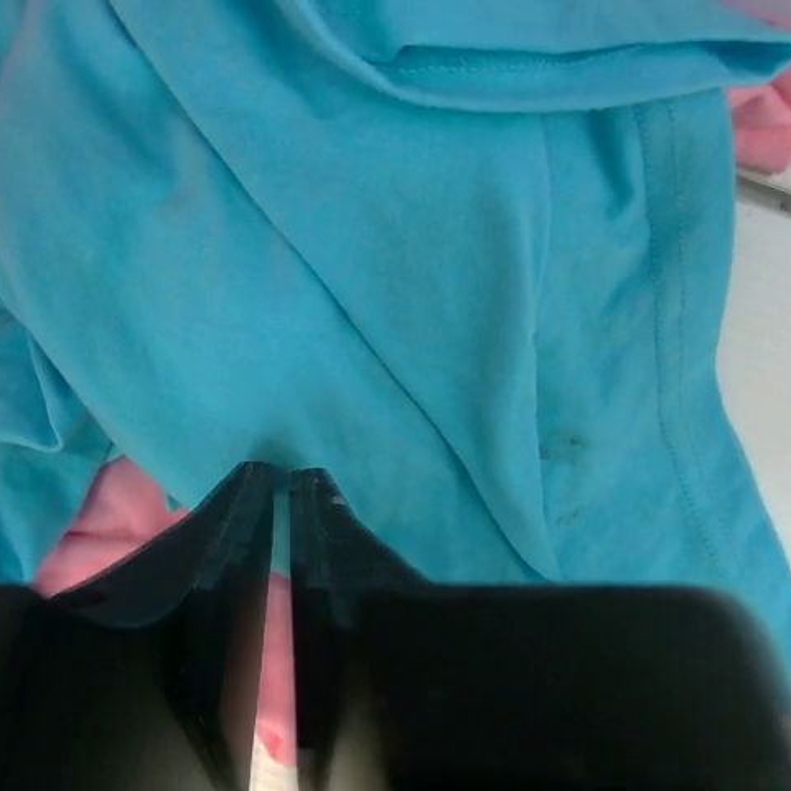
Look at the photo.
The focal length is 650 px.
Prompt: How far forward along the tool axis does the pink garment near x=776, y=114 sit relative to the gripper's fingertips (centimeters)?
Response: 10.3 cm ahead.

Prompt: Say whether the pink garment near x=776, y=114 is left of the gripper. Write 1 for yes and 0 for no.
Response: 0

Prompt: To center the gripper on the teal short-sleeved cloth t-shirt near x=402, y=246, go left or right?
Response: For the teal short-sleeved cloth t-shirt, it's right.

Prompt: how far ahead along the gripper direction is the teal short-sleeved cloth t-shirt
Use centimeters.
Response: 3.6 cm forward.

